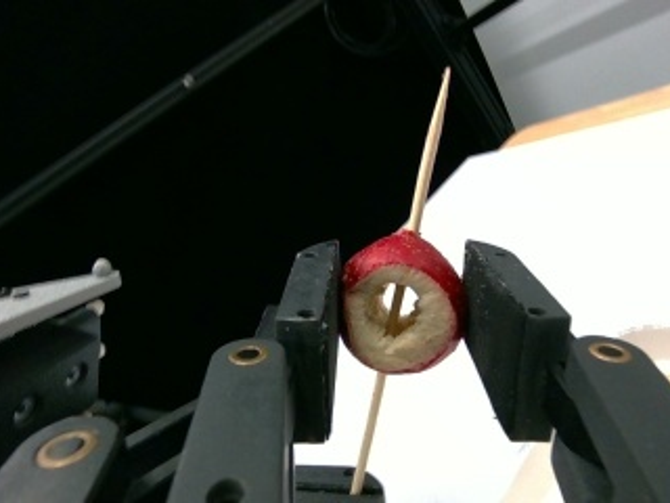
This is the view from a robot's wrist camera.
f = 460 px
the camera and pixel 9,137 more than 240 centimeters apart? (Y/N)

N

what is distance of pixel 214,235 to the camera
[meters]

1.275 meters

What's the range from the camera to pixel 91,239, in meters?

1.147 meters

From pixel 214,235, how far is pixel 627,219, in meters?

1.116 meters

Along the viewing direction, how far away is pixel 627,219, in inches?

11.4 inches

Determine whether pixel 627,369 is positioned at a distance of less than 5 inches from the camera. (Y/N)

Y

